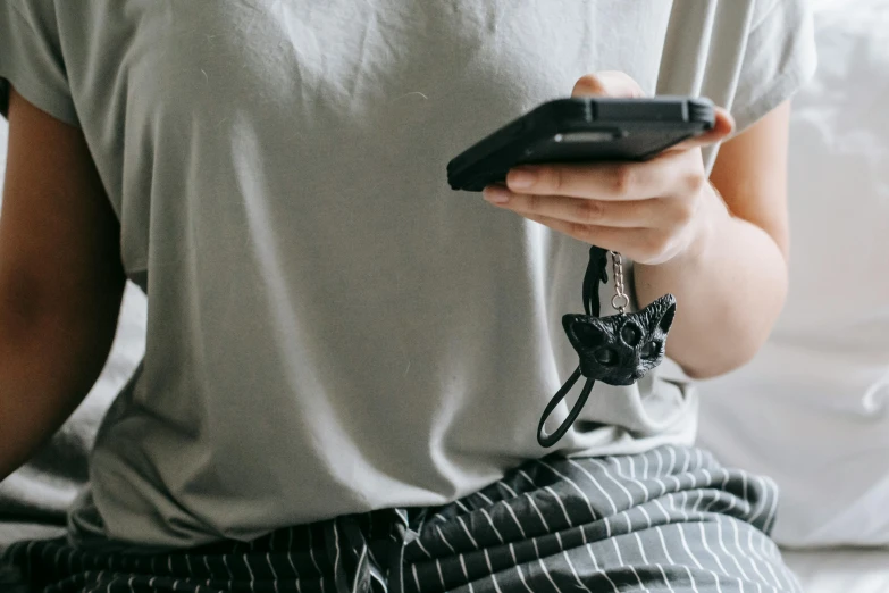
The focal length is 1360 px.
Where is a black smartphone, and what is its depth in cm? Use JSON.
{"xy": [581, 135], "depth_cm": 61.8}
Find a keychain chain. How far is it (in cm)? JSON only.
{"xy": [619, 292], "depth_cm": 77.3}
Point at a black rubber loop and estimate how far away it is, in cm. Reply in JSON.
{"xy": [570, 416], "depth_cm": 77.4}
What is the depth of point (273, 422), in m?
0.81
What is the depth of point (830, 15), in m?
1.13
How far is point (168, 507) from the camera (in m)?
0.84
